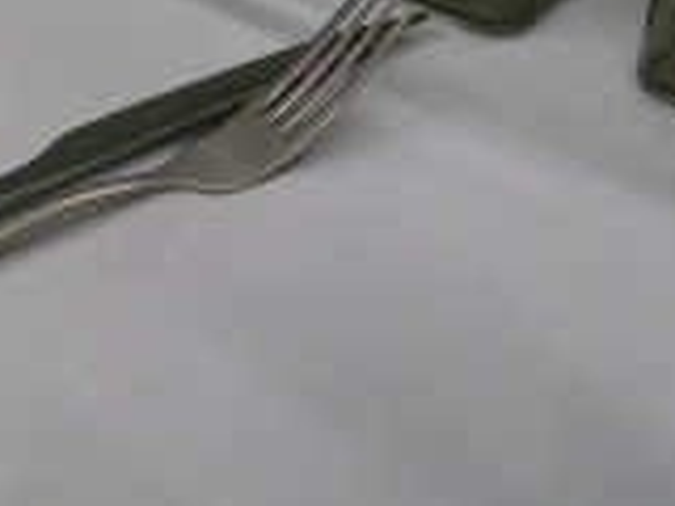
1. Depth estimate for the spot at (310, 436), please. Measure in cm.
Depth: 16.2cm.
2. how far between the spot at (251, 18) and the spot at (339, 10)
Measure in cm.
Approximately 3.5cm.
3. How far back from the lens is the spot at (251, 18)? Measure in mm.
Close to 249mm.
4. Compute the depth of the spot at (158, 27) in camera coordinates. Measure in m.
Its depth is about 0.252m.
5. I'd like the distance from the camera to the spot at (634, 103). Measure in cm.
I'd estimate 21.4cm.
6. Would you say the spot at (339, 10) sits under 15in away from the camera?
yes
